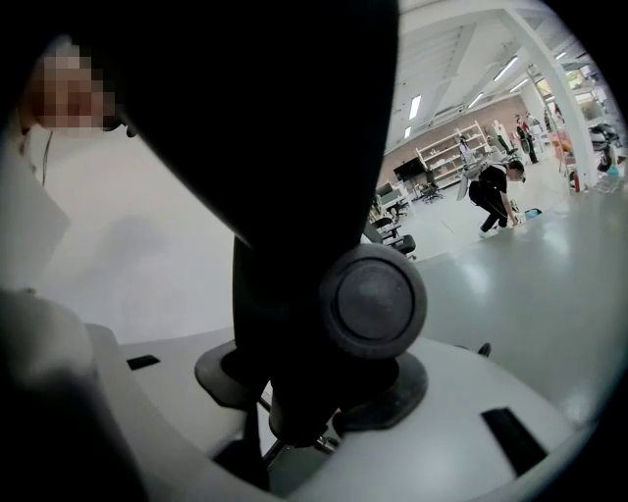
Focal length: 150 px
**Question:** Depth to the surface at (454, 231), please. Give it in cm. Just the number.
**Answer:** 208.0

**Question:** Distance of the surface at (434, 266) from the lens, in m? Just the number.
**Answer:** 1.364

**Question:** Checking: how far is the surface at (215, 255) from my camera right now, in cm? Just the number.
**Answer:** 69.9

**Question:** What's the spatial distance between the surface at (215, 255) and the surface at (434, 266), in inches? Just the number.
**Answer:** 76.3

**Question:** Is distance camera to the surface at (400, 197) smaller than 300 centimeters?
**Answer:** No.

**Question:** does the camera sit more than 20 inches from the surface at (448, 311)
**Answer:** Yes.

